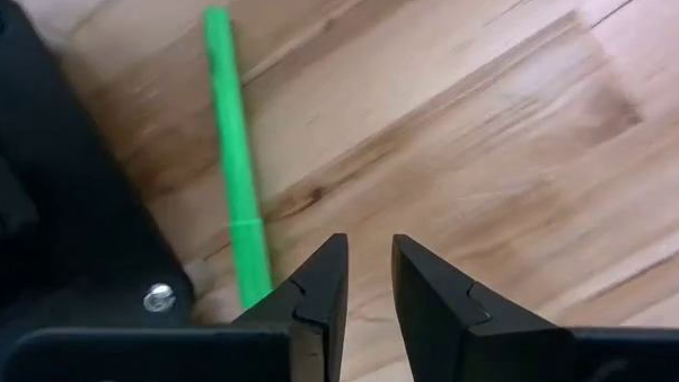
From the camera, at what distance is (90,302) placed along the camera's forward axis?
120 millimetres

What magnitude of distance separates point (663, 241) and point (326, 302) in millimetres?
127

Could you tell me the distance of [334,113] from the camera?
5.19 inches

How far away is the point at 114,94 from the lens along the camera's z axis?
5.54 inches

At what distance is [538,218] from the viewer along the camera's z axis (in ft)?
0.416

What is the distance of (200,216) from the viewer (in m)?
0.141

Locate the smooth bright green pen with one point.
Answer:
(237, 213)

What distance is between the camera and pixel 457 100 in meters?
0.127

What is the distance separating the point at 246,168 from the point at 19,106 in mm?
76

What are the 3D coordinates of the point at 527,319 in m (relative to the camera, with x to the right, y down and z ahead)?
(0.031, 0.021, 0.060)

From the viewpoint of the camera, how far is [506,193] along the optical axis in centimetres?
12.7

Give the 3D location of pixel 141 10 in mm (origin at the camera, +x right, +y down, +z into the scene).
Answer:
(-75, -68, 137)

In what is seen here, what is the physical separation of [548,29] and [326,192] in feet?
0.309

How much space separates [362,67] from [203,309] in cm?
11.1

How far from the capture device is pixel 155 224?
0.400 ft
